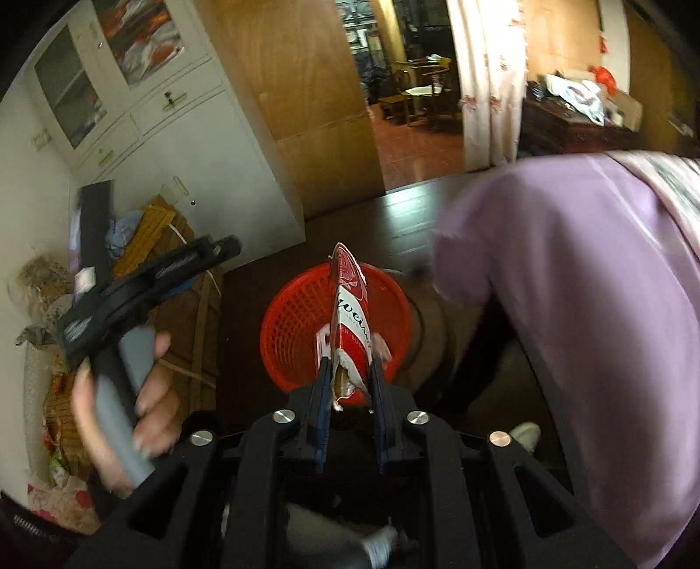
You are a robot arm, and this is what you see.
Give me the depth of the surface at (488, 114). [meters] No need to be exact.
Maybe 1.26m.
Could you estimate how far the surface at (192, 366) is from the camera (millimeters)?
Close to 881mm.
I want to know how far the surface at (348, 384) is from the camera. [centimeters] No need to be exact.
Looks like 11cm.
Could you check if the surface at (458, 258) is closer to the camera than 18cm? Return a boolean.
false
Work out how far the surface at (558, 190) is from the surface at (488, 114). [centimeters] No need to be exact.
It comes to 173cm.
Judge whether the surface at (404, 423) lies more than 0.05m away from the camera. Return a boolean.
true
